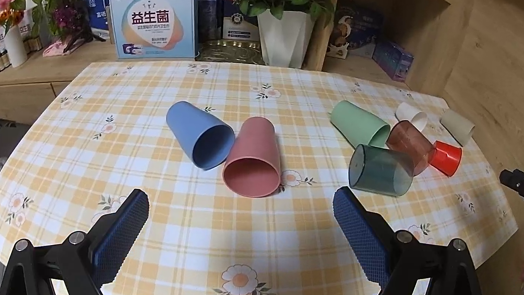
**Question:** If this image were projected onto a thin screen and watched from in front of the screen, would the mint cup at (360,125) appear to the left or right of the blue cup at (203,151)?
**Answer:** Right

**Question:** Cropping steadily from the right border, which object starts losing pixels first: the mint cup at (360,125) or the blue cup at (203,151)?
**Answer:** The mint cup

